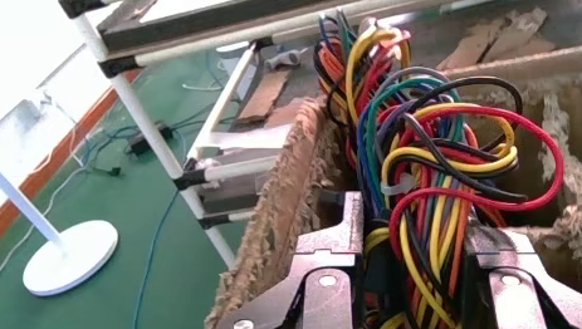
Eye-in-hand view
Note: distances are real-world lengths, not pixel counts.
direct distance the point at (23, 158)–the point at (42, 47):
61 cm
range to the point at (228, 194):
126 cm
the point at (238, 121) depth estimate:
150 cm
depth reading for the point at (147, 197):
244 cm
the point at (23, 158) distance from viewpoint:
282 cm
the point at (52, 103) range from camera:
302 cm
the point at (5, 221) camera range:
264 cm
